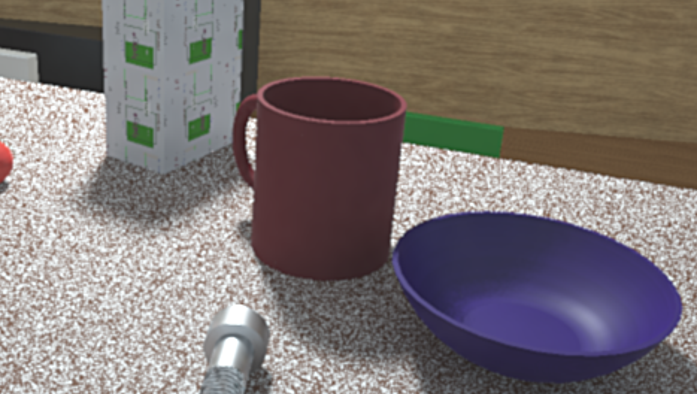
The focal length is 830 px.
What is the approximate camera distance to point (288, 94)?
21.07 inches

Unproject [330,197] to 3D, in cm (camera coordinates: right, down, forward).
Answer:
(-1.0, 0.0, 48.1)

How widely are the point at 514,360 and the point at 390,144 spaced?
0.152 meters

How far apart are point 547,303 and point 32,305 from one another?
292 mm

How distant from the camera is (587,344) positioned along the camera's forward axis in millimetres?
459

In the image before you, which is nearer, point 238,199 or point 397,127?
point 397,127

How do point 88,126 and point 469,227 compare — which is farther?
point 88,126

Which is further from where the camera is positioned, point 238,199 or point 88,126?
point 88,126

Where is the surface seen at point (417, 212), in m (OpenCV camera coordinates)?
(0.050, 0.011, 0.604)

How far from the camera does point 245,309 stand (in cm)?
41.1

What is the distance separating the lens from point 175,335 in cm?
43.9

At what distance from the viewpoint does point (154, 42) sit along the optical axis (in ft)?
1.932

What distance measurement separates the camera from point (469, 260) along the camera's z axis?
502 mm

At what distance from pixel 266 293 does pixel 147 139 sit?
200 millimetres

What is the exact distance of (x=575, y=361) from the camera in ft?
1.255

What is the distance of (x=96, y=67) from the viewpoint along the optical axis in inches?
110.32

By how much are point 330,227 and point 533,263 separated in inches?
4.93
